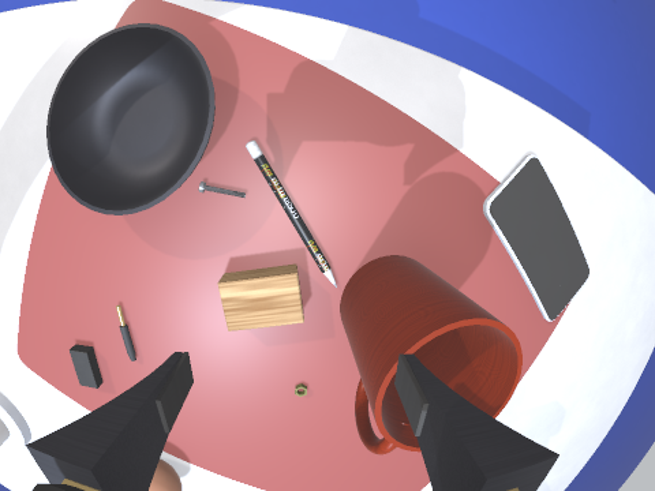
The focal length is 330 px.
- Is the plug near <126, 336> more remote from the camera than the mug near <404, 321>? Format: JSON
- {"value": true}
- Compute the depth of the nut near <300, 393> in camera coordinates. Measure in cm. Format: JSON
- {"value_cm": 25.2}
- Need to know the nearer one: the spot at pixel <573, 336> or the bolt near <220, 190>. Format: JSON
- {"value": "bolt near <220, 190>"}
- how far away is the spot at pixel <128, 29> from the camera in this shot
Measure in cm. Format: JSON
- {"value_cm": 15.0}
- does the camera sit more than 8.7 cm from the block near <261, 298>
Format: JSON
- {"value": true}
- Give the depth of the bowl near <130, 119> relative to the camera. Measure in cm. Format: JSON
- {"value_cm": 19.2}
